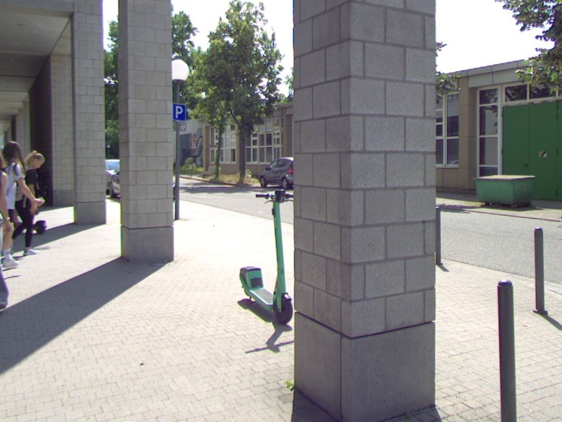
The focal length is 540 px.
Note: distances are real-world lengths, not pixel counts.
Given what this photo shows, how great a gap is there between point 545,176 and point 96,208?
15255 millimetres

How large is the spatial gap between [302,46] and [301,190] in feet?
2.88

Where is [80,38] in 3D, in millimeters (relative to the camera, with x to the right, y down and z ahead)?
(-4602, -3803, 12240)

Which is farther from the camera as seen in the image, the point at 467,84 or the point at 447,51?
the point at 467,84

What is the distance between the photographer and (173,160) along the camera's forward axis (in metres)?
7.97

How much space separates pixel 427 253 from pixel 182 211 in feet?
27.9

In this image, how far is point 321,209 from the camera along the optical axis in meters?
3.26

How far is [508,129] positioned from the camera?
2032 centimetres

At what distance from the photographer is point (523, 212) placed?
15040 mm

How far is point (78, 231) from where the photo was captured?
11368 millimetres

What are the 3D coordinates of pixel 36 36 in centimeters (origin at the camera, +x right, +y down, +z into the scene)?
(-675, -464, 1473)

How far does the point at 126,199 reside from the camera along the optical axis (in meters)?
7.89

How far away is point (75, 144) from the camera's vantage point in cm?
1246

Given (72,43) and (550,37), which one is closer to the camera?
(72,43)

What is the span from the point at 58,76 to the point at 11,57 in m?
2.23

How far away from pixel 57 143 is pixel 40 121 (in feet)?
12.3

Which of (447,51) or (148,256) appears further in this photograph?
(148,256)

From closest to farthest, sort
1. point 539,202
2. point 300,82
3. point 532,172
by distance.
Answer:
point 300,82 < point 539,202 < point 532,172

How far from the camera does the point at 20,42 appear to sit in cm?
1548

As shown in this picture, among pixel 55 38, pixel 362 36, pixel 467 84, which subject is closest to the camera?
pixel 362 36

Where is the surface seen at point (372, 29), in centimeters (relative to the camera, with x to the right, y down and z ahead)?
(52, -98, 295)

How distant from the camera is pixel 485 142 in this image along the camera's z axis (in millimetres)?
21479

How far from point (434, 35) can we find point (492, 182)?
49.8ft
